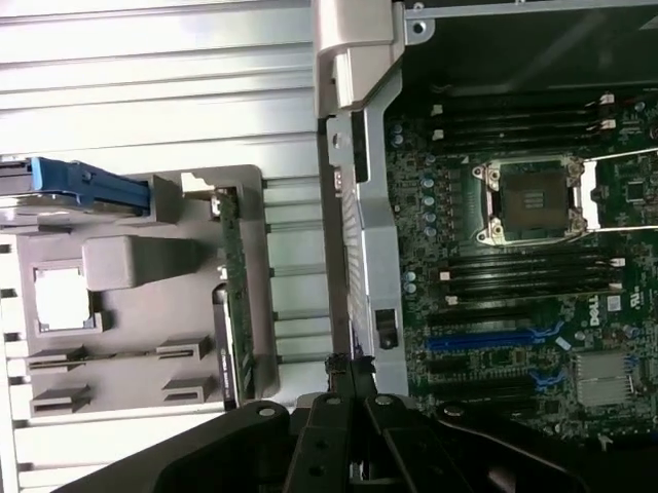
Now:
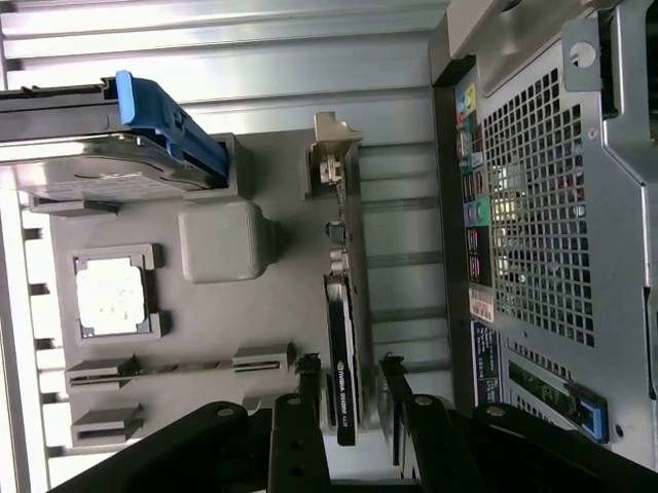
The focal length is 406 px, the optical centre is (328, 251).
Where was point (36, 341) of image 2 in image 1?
[5, 335]
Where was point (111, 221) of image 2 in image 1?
[65, 239]
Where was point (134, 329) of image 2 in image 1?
[81, 325]
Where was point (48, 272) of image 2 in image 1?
[16, 280]
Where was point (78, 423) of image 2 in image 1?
[35, 399]
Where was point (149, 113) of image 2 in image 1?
[55, 182]
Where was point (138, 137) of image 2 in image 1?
[52, 194]
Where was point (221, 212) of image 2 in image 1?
[108, 243]
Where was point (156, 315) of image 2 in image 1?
[99, 314]
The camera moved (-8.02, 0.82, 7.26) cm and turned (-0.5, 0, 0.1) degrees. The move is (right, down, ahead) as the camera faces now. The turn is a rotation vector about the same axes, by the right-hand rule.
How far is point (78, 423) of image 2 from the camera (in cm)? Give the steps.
Same point in image 1: (35, 399)
Lens distortion: small
Corrected for the turn = (35, 399) rotated by (0.5, 0, -0.1) degrees = (36, 396)
Disparity in x = 36 - 78 = -42 px
Pixels from centre = 36 - 328 = -292 px
Depth = (focal length * move right - pixels from centre * move ahead) / disparity = (406 * (-8.02) - (-292) * 7.26) / (-42) = (-3256.12 - (-2119.92)) / (-42) = -1136.2 / (-42) = 27.1 cm
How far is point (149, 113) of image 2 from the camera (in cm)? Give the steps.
Same point in image 1: (55, 182)
Lens distortion: small
Corrected for the turn = (55, 182) rotated by (0.5, 0, -0.1) degrees = (54, 179)
Disparity in x = 54 - 149 = -95 px
Pixels from centre = 54 - 328 = -274 px
Depth = (focal length * move right - pixels from centre * move ahead) / disparity = (406 * (-8.02) - (-274) * 7.26) / (-95) = (-3256.12 - (-1989.24)) / (-95) = -1266.88 / (-95) = 13.3 cm
